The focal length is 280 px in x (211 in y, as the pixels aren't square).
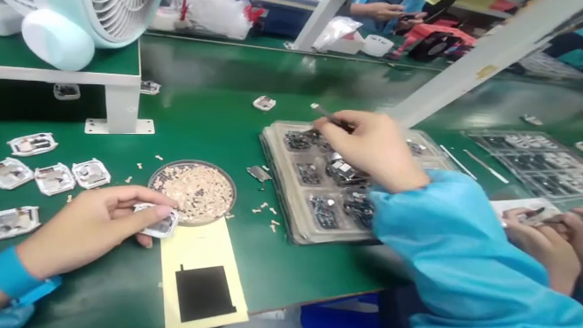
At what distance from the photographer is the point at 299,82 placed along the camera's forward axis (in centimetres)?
101.0

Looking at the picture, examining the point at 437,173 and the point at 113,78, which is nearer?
the point at 113,78

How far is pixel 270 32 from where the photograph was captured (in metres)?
0.757

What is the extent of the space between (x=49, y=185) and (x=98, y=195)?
0.123 m

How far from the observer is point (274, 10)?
74.0 centimetres

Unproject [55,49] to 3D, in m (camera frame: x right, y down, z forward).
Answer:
(-0.200, -0.130, 0.182)

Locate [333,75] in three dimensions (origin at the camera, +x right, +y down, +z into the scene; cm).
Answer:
(15.0, -43.3, 105.7)

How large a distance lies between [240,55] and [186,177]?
1.991 feet

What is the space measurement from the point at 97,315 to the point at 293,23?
944 mm

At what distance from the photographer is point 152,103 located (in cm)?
79.0

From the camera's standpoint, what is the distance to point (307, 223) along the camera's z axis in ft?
1.176

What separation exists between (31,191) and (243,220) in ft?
0.871

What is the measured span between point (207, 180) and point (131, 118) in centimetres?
15.6

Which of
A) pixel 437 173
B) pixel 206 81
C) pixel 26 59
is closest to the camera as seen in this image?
pixel 26 59

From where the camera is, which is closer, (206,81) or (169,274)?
(169,274)

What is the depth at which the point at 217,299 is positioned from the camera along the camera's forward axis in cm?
29.7

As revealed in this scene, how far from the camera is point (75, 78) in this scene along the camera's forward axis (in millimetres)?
238

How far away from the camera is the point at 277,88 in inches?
40.00

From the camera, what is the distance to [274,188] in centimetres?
42.2

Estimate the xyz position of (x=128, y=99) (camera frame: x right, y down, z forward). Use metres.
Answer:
(-0.201, -0.105, 0.299)

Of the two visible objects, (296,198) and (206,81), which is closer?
(296,198)

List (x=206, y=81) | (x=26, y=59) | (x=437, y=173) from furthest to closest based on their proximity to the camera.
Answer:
(x=206, y=81) → (x=437, y=173) → (x=26, y=59)

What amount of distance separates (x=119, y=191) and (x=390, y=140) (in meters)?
0.295
